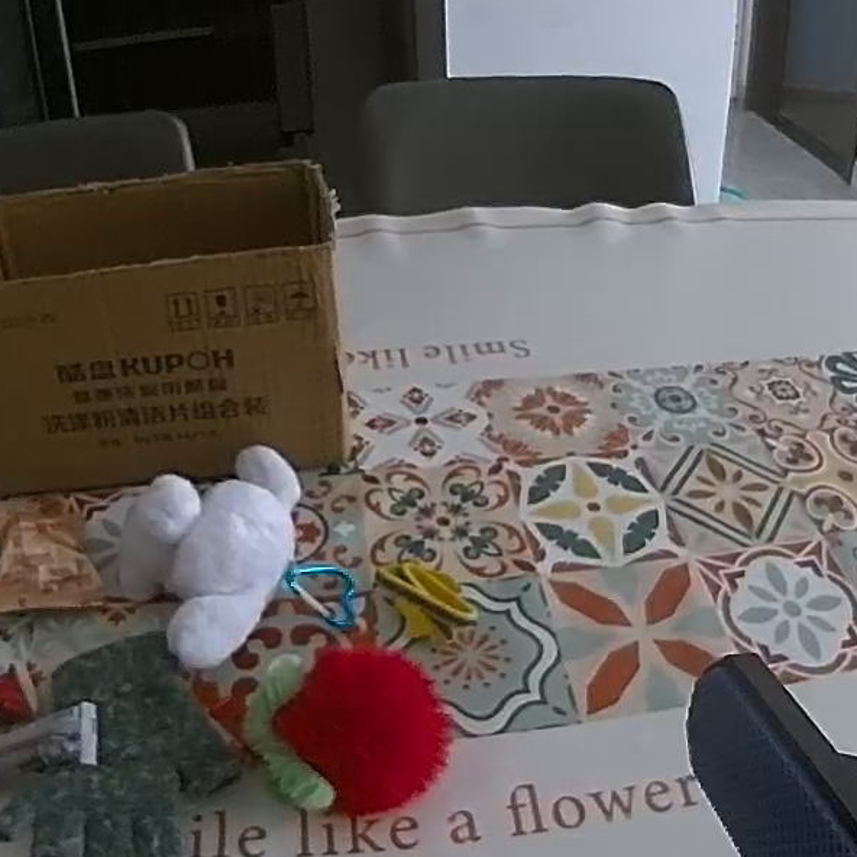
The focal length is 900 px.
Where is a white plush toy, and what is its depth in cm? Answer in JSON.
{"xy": [214, 550], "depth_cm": 44.1}
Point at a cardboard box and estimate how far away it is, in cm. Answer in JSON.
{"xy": [126, 329], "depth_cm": 49.0}
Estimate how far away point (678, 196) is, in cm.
90.8
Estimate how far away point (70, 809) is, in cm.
33.8
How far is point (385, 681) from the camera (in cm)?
36.2
